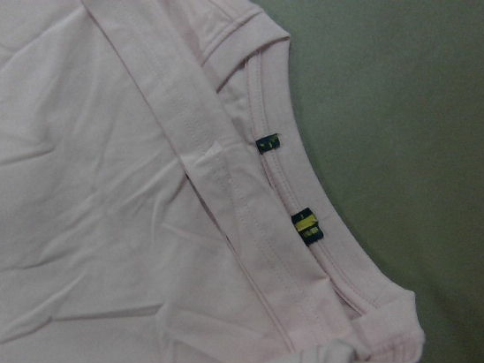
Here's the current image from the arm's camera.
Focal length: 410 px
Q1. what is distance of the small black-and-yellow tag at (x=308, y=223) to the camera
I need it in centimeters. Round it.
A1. 22cm.

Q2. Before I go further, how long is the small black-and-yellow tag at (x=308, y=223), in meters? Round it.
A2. 0.02m.

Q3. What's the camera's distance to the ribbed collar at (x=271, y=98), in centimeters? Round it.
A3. 23cm.

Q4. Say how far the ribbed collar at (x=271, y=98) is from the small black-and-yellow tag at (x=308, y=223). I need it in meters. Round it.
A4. 0.07m.

